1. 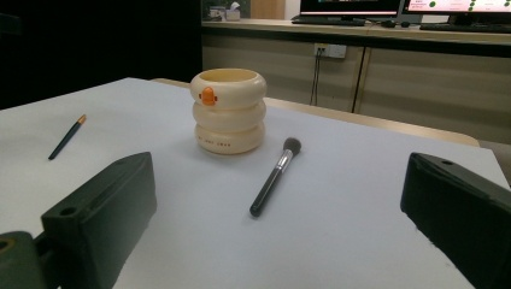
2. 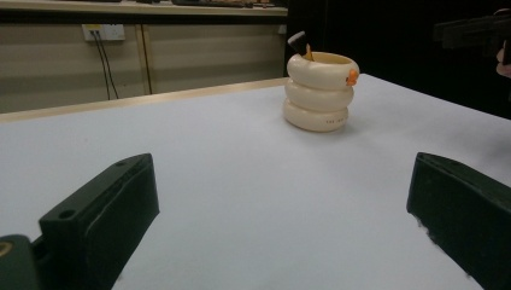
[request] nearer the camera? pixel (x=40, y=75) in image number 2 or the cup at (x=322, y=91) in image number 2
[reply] the cup at (x=322, y=91) in image number 2
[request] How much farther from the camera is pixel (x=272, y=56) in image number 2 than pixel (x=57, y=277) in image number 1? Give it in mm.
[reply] 1895 mm
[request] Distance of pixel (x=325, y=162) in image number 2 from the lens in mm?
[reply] about 322 mm
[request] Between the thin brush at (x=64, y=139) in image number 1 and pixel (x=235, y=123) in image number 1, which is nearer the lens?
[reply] pixel (x=235, y=123) in image number 1
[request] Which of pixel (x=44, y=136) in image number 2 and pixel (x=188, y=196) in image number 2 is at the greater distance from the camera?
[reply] pixel (x=44, y=136) in image number 2
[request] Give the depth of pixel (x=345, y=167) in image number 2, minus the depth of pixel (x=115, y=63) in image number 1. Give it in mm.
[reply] -726 mm
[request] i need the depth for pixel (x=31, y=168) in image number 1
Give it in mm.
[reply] about 329 mm
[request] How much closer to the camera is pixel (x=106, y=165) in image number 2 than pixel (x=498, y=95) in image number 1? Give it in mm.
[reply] 963 mm
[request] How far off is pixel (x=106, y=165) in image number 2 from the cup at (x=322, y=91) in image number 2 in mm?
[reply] about 280 mm
